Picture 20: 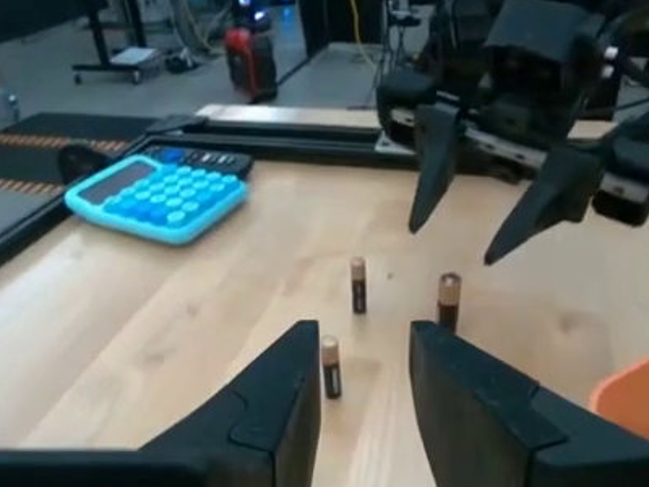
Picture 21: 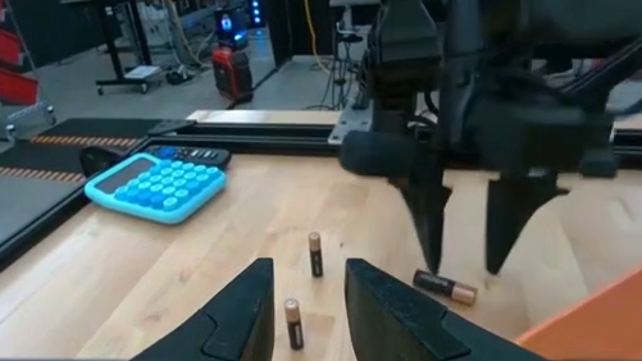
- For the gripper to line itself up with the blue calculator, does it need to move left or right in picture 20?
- left
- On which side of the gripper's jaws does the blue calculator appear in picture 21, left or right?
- left
